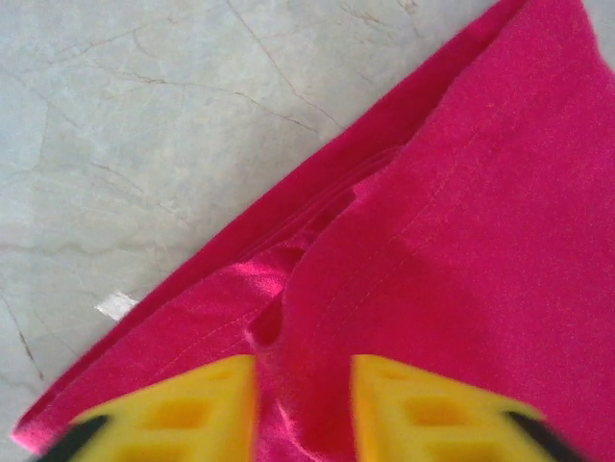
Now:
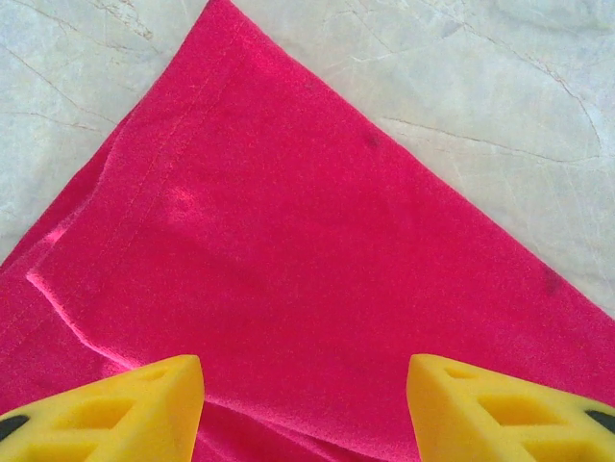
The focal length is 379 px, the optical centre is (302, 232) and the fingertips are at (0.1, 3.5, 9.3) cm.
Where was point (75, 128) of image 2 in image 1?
[286, 122]
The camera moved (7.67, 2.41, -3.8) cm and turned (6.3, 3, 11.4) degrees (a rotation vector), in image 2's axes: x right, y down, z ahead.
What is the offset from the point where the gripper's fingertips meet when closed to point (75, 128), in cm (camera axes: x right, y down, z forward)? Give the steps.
Match in image 1: (286, 122)
Lens distortion: small
With the camera's turn undone = (286, 122) rotated by (-6.3, -3, -11.4) degrees = (250, 172)
Shift in x = 250 − 75 = 175 px
Pixels from centre = 250 − 302 = -52 px
Depth = (focal length × move right − pixels from centre × move ahead) / shift = (379 × 7.67 − (-52) × (-3.8)) / 175 = (2906.93 − 197.6) / 175 = 2709.33 / 175 = 15.5 cm
Right of the camera = (x − centre x) × depth / focal length = (75 − 302) × 15.5 / 379 = -9.3 cm
Down from the camera = (y − centre y) × depth / focal length = (128 − 232) × 15.5 / 379 = -4.3 cm
Offset = (right, down, depth) − fingertips = (-9.3, -4.3, 15.5) − (0.1, 3.5, 9.3) = (-9.4, -7.8, 6.2) cm
Between the fingers? no
